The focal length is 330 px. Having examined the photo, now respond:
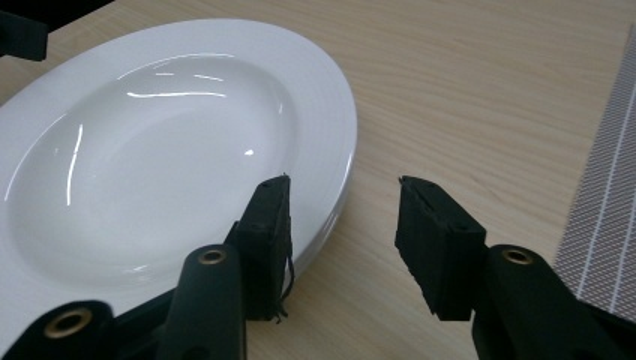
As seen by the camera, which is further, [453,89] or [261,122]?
[453,89]

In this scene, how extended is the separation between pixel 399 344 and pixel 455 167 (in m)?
0.110

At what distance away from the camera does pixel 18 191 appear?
18.0cm

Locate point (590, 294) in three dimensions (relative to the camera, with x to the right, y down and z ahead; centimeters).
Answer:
(12.7, 5.4, 15.1)

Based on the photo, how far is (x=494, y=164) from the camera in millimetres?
201

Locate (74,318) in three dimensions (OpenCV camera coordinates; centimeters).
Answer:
(-4.1, 2.4, 5.5)

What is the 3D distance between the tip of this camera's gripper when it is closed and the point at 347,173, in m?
0.044

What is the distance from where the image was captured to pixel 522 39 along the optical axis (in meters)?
0.272

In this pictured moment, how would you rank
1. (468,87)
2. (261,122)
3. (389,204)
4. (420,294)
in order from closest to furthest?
(420,294)
(389,204)
(261,122)
(468,87)

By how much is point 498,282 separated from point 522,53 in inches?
10.49

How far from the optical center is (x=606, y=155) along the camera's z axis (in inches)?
7.72

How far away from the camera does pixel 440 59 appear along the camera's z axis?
0.267 m

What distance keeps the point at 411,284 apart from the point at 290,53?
0.157 m

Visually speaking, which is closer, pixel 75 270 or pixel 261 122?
pixel 75 270

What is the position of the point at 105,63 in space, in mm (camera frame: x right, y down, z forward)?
(-148, -81, 226)

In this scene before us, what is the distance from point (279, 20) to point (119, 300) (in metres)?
0.295

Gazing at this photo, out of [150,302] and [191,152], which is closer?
[150,302]

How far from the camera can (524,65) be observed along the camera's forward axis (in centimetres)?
25.3

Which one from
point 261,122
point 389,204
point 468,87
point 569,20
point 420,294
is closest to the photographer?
point 420,294

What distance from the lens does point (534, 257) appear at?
0.228ft

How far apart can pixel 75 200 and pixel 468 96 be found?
0.890ft

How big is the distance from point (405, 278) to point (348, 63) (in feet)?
0.605

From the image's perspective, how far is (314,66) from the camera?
201 mm

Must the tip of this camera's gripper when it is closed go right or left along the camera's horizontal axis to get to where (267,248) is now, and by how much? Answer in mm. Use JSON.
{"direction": "left", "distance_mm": 19}

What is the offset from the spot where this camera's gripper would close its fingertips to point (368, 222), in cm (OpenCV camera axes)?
(2.0, 1.8, 7.3)

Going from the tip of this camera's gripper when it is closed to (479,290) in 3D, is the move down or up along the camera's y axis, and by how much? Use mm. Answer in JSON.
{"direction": "down", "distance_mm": 19}

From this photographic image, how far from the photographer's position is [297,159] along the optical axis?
170mm
